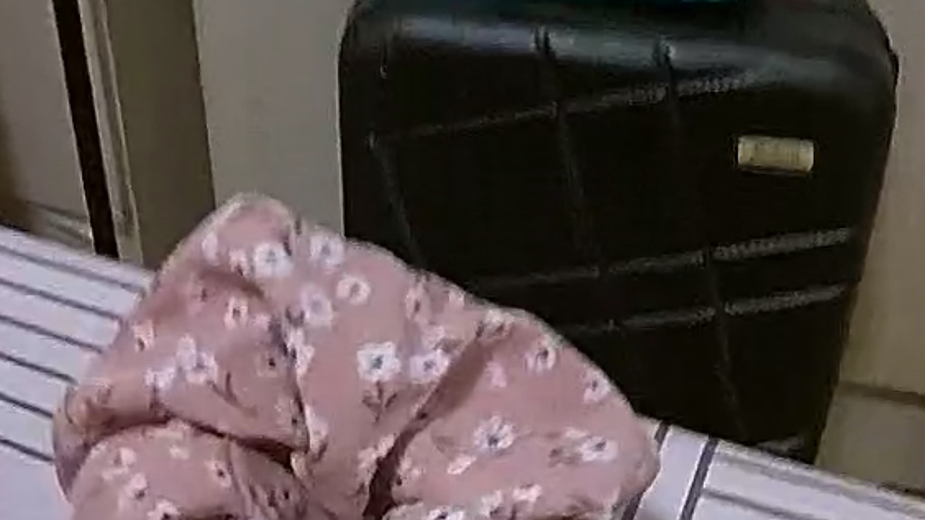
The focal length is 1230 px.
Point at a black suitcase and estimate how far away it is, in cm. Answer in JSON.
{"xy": [647, 176], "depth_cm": 71.8}
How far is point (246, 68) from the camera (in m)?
1.043
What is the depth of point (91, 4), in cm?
121.5
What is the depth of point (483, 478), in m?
0.160
